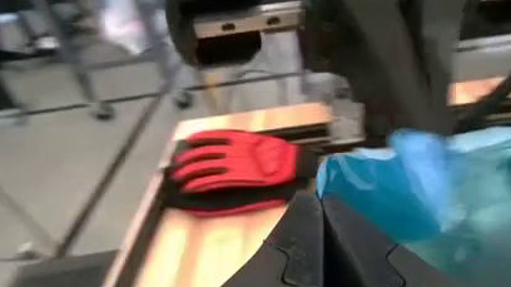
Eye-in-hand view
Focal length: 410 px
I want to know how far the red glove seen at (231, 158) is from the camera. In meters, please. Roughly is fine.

0.63m

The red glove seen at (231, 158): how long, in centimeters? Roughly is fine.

22cm

